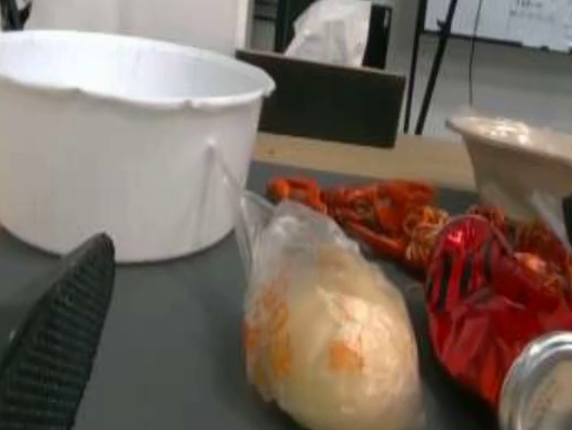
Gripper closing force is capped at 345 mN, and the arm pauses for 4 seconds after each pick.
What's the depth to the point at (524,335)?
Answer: 26.7 centimetres
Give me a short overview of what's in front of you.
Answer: I'm looking at a dark grey work surface with a large white tub on the left and a pale, rounded item in a clear plastic bag in front. To the right are shiny red packaging, a crumpled orange-red item, a pale bowl-like container and part of a round metallic-rimmed object. Behind them are a dark box-like panel and part of a whiteboard.
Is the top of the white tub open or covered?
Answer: Open
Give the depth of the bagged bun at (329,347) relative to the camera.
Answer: 24.6 centimetres
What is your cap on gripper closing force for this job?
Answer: 345 mN
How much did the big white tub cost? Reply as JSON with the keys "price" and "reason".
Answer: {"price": null, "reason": "The photo doesn't show what the tub cost, so I can't tell."}
